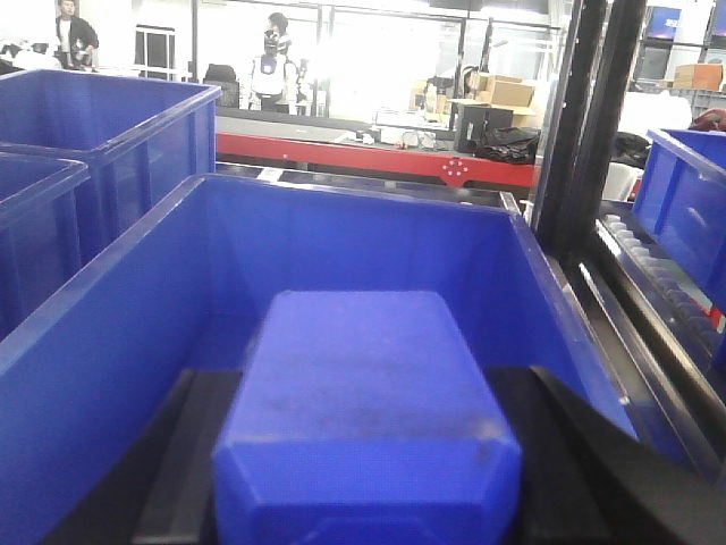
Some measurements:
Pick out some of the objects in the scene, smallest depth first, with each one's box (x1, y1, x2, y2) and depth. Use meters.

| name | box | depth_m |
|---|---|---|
| blue plastic bin | [0, 153, 88, 339] | 0.552 |
| blue plastic bin | [0, 175, 633, 544] | 0.592 |
| blue plastic bin | [0, 70, 220, 262] | 0.731 |

